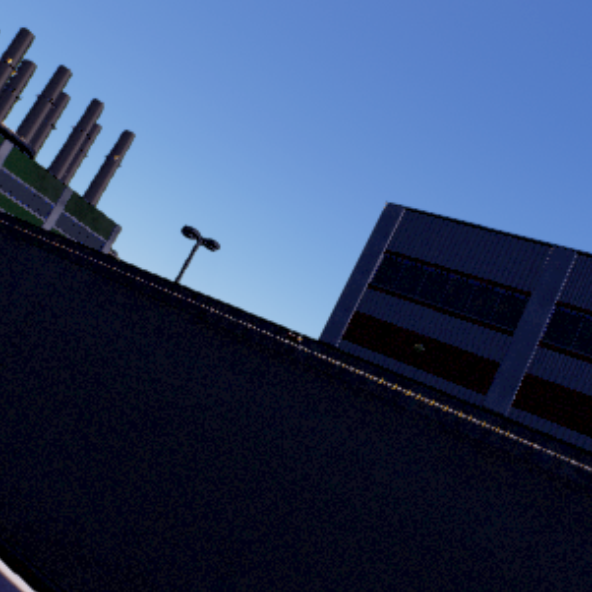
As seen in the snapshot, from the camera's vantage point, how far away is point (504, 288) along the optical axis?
2672 centimetres

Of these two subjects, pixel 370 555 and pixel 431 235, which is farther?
pixel 431 235

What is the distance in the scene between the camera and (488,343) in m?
26.0

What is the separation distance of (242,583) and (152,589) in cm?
78

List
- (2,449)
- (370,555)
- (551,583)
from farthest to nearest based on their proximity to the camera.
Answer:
(2,449), (370,555), (551,583)

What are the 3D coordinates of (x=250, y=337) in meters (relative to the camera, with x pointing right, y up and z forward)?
(-0.38, -0.36, 5.32)

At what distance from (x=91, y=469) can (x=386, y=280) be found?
24.7 metres

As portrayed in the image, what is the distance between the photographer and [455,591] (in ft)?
13.0

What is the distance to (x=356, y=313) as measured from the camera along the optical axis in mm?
29044

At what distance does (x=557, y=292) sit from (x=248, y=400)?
76.3 ft

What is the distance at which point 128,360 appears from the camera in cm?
577

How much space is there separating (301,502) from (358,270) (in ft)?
83.3

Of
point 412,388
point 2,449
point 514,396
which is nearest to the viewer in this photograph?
point 412,388

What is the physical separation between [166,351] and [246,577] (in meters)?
2.07

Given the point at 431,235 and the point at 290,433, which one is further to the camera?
the point at 431,235

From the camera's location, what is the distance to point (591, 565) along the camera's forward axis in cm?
372

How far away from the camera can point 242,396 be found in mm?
5140

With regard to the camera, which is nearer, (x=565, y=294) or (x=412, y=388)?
(x=412, y=388)

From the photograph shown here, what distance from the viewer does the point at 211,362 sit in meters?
5.40

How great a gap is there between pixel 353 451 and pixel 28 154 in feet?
211

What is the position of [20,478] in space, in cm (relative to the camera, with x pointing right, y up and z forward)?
(-252, -168, 573)

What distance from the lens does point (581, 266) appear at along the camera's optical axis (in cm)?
2579

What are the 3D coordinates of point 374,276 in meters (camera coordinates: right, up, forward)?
(3.69, 0.88, 29.56)
